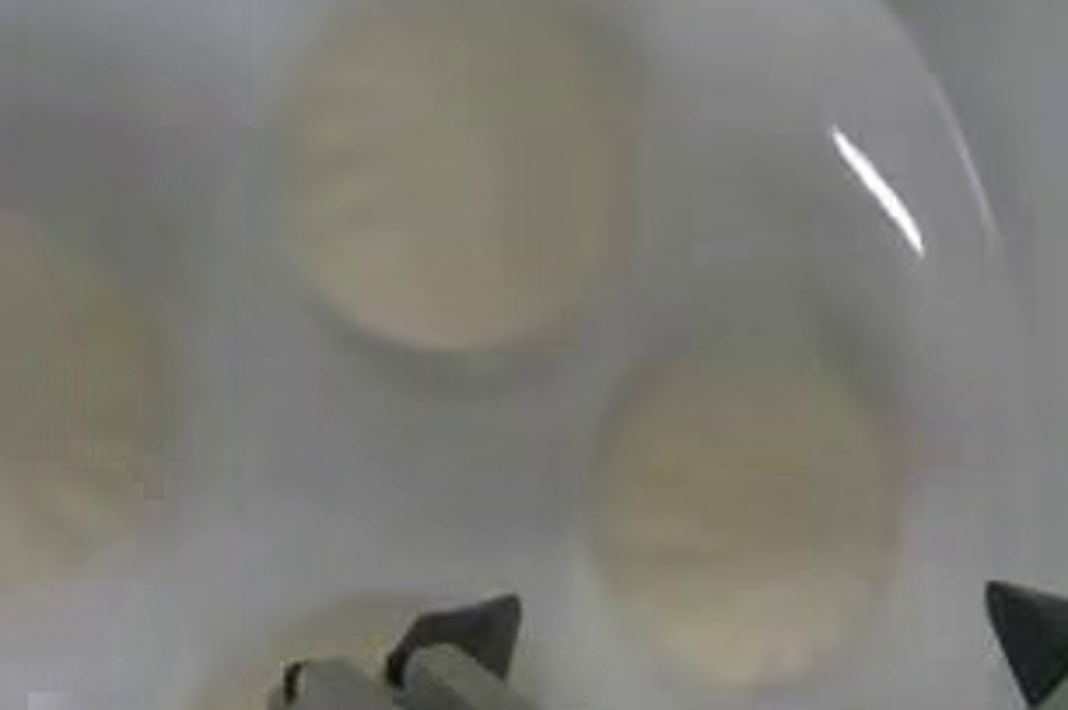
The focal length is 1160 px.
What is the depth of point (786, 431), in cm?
29.9
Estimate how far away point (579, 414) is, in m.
0.280
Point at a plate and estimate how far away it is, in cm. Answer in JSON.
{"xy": [968, 211], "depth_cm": 30.2}
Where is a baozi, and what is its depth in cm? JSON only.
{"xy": [456, 166], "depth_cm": 26.8}
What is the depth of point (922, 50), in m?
0.320
